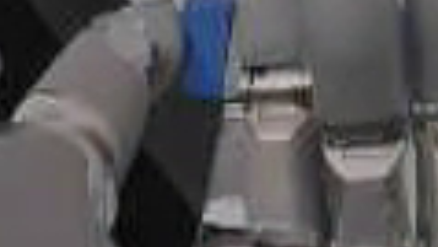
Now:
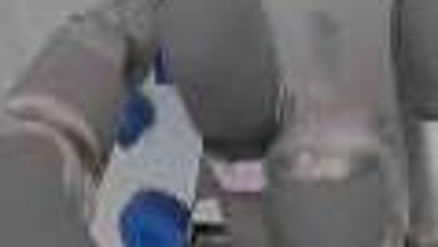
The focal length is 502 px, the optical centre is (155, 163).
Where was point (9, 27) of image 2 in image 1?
out of view
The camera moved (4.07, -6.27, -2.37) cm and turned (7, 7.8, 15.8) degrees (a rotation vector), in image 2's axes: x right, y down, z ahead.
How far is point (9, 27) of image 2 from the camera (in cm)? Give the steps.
In image 1: out of view, so can't triangulate
Depth by eye: about 22.3 cm
